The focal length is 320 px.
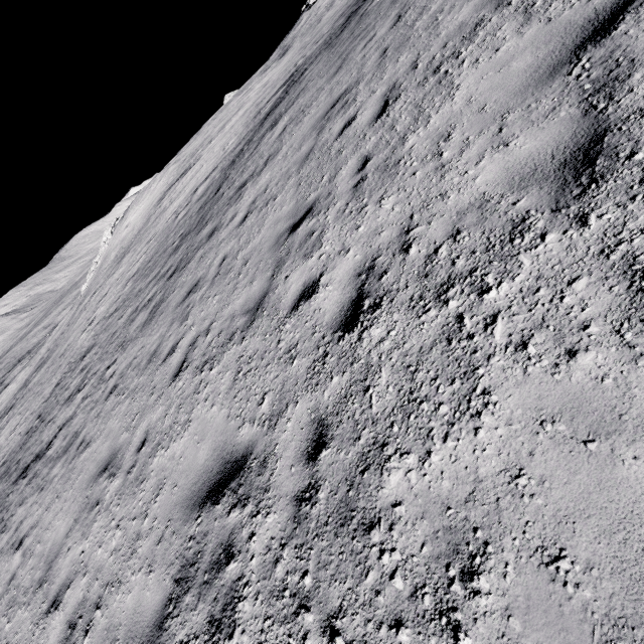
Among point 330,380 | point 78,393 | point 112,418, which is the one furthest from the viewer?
point 78,393

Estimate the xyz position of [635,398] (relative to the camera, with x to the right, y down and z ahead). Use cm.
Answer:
(159, 39, 163)

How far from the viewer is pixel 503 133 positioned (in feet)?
10.5

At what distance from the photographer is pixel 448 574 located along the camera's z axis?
1.80 metres

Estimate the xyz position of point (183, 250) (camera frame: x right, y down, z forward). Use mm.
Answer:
(-4962, -2580, 11547)

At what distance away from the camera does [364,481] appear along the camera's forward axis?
241 cm

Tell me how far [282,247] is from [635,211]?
450 centimetres

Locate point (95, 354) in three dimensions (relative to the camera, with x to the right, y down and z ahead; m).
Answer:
(-9.40, 1.36, 13.34)

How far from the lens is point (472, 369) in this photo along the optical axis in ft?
7.47

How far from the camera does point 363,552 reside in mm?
2166

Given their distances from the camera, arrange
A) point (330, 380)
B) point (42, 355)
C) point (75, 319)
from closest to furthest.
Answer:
point (330, 380) → point (75, 319) → point (42, 355)

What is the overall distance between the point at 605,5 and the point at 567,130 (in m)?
1.63

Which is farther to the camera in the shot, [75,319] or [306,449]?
[75,319]

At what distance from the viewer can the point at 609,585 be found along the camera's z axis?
4.60ft

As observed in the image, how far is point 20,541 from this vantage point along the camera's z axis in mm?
7520

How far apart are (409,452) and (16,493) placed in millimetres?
14121

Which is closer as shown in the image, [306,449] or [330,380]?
[306,449]

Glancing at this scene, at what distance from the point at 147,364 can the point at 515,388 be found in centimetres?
776

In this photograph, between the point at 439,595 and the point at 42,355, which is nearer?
the point at 439,595

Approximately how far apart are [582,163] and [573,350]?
157cm

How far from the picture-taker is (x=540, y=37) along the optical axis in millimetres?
3531

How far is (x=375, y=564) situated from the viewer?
6.83 feet

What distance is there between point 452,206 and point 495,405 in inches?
80.1
